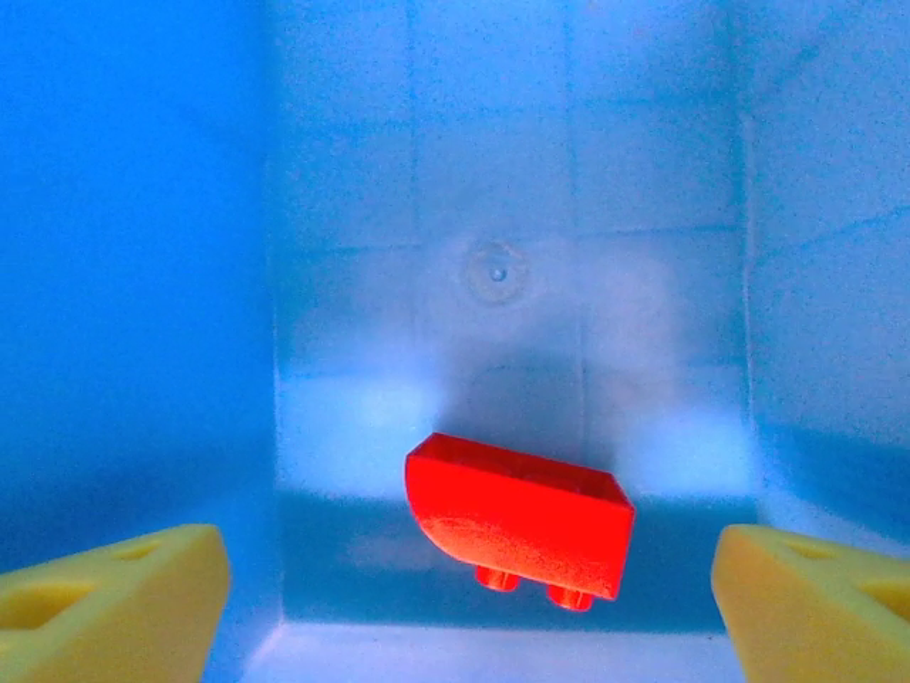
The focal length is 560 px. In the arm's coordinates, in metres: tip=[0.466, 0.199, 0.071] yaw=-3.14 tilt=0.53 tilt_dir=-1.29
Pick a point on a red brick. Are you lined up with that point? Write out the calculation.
Red brick: pixel (519, 515)
Going straight down, the gripper lands at: (486, 511)
Error right in the image ≈ 0.007 m
Error up in the image ≈ -0.001 m
Image right, in the arm's axes = (cos(yaw), sin(yaw)) = (cos(-3.14), sin(-3.14)) = (-1.000, -0.002)
Image up, in the arm's axes = (-sin(yaw), cos(yaw)) = (0.002, -1.000)
Move = error right · image right + error up · image up = 0.007 · (-1.000, -0.002) + (-0.001) · (0.002, -1.000) = (-0.007, 0.001) m
Goal = tip + move = (0.466, 0.199) + (-0.007, 0.001) = (0.459, 0.200) m
Length of the move = √((-0.007)² + 0.001²) = 0.007 m
Lined up (within 0.02 m)? 0.007 < 0.02, so yes
